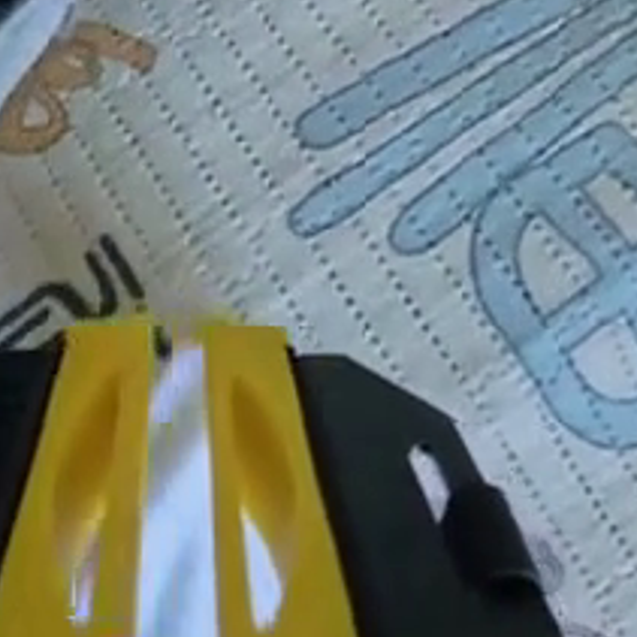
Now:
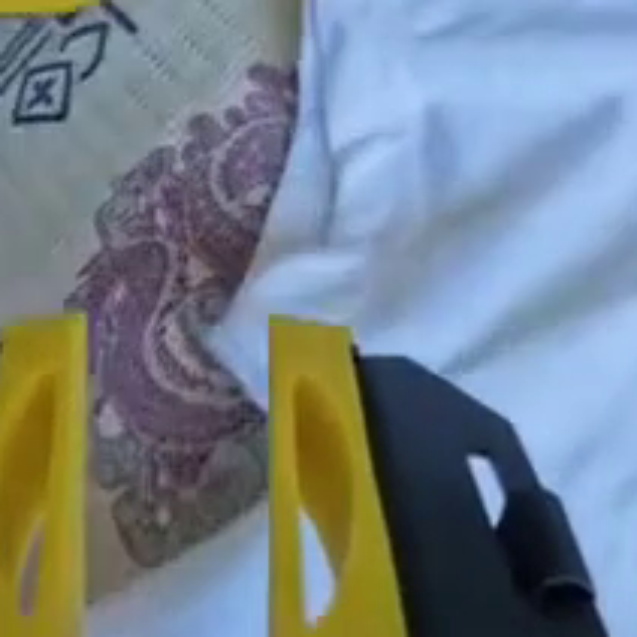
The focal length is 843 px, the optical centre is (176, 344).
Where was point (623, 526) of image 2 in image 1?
out of view
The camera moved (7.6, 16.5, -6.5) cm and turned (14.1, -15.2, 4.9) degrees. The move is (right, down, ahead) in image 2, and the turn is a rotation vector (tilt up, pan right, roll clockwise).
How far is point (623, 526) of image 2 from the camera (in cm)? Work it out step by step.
In image 1: out of view, so can't triangulate
Depth: about 16.2 cm
